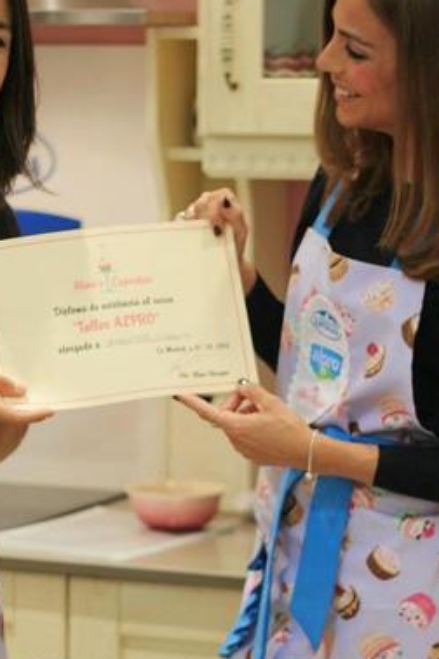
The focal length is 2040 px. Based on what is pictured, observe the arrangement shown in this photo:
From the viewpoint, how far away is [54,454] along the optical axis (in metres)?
3.76

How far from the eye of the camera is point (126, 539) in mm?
3255

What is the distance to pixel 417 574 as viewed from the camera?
7.65 feet

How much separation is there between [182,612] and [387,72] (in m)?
1.07

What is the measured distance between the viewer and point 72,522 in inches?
134

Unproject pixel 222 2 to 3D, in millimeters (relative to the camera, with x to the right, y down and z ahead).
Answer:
(4, -511, 3213)

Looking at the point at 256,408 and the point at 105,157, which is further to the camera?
the point at 105,157

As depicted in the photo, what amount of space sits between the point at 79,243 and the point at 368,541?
476 mm

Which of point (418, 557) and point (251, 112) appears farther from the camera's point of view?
point (251, 112)

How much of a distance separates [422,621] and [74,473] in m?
1.51

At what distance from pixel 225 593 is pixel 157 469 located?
71 cm

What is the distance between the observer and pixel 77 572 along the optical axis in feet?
10.1

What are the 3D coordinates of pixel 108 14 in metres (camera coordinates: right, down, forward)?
(-0.17, -0.49, 3.19)

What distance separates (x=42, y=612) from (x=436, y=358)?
1055 mm

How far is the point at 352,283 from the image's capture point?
2333mm

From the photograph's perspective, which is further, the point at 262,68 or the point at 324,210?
the point at 262,68

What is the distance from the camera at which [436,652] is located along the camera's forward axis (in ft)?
7.69

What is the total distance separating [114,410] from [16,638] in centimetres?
68

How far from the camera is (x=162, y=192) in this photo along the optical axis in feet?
11.2

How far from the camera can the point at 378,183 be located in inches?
93.9

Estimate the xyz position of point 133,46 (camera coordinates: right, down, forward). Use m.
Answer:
(-0.15, -0.50, 3.65)
